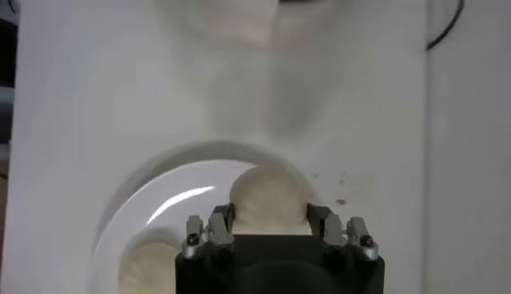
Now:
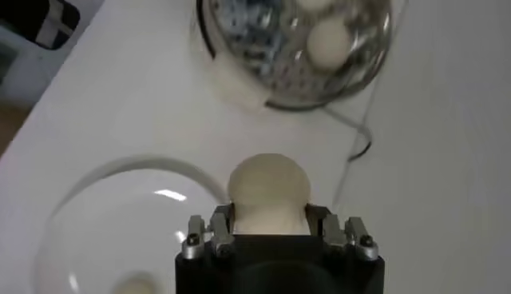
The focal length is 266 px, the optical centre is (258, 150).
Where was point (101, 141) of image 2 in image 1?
[95, 164]
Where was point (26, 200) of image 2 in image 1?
[41, 256]
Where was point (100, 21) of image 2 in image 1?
[35, 16]
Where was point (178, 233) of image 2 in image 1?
hidden
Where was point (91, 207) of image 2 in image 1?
[113, 243]
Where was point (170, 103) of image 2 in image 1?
[159, 89]
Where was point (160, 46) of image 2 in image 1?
[120, 22]
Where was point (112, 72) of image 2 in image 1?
[76, 76]
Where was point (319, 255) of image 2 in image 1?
on the gripper
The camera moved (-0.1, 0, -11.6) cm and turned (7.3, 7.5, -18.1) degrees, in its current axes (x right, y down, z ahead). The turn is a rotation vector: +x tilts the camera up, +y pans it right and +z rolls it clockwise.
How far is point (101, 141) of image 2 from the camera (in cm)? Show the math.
Same point in image 1: (95, 164)
Lens distortion: small
With the camera's turn undone = (95, 164) rotated by (-7.3, -7.5, 18.1) degrees = (41, 138)
Disparity in x = 41 − 101 = -60 px
Pixels from centre = 41 − 258 = -217 px
Depth = (focal length × move right − pixels from centre × move ahead) / disparity = (266 × (-0.1) − (-217) × (-11.6)) / (-60) = (-26.6 − 2517.2) / (-60) = -2543.8 / (-60) = 42.4 cm
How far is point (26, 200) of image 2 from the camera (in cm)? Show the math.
Same point in image 1: (41, 256)
Lens distortion: small
With the camera's turn undone = (41, 256) rotated by (-7.3, -7.5, 18.1) degrees = (-71, 220)
Disparity in x = -71 − 26 = -97 px
Pixels from centre = -71 − 258 = -329 px
Depth = (focal length × move right − pixels from centre × move ahead) / disparity = (266 × (-0.1) − (-329) × (-11.6)) / (-97) = (-26.6 − 3816.4) / (-97) = -3843 / (-97) = 39.6 cm
